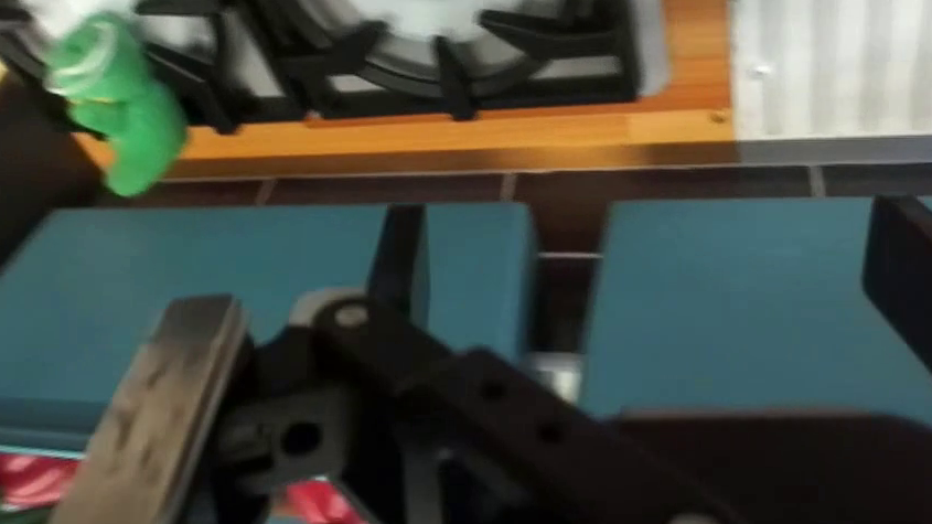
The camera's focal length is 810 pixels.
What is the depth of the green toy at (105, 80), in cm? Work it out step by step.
True size ≈ 6.4 cm
Opposite edges: (73, 28), (163, 175)
Size in the image = √((163 - 73)² + (175 - 28)²) = 172 px
Depth = focal length · true size / size in the image = 810 · 6.4 / 172 = 30.1 cm
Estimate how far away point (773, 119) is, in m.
0.330
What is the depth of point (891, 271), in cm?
14.3
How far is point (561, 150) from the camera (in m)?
0.363
